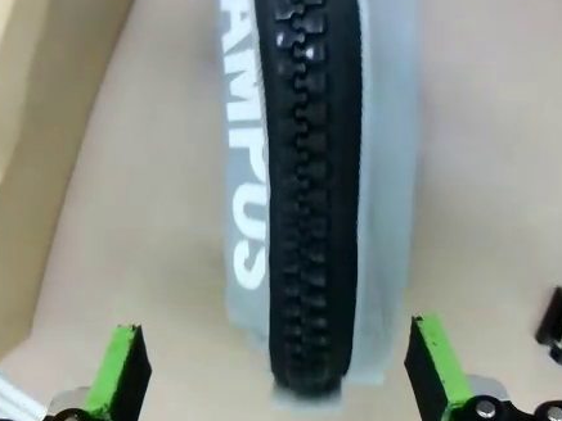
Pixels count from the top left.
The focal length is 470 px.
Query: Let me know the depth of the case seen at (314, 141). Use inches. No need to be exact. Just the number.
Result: 5
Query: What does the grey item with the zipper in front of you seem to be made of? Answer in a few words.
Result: Fabric or soft plastic
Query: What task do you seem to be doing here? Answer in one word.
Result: Grasping
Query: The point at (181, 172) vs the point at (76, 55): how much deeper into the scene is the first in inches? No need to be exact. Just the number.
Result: 2
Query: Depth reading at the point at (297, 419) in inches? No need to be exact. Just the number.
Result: 10
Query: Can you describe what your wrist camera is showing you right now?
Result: A grey pouch-like item with a thick black zipper and white lettering lies on a pale surface, between two black and green gripper fingers. A beige edge or panel runs along the left side, and a small dark object sits at the right edge. The picture is somewhat blurry.
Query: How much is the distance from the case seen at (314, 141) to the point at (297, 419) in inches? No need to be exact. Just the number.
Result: 7
